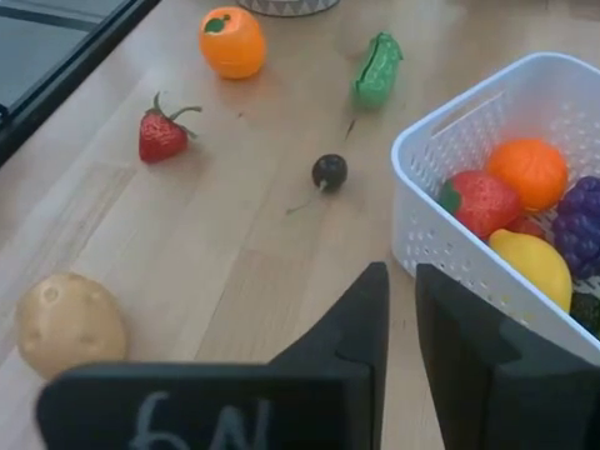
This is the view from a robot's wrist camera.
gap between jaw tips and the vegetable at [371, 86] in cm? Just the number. 23.8
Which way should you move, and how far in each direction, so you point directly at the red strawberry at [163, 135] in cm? left 14.4 / up 1.4
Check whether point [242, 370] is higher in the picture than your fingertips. no
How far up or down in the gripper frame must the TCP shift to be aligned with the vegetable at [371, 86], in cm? up 4.4
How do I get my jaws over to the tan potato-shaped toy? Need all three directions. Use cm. left 14.4 / down 5.7 / forward 6.1
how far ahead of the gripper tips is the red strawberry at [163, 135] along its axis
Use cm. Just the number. 18.2
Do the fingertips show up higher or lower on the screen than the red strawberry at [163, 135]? lower
